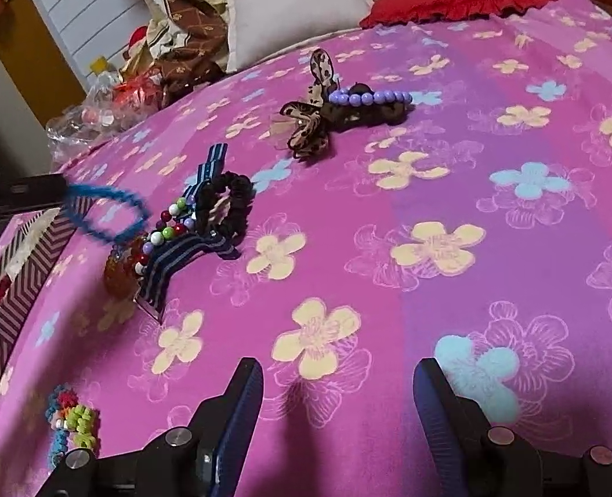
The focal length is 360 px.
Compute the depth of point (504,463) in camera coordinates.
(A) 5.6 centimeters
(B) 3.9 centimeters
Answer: A
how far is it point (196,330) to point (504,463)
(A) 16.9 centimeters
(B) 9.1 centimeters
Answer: A
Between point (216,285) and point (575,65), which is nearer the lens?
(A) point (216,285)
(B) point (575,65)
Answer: A
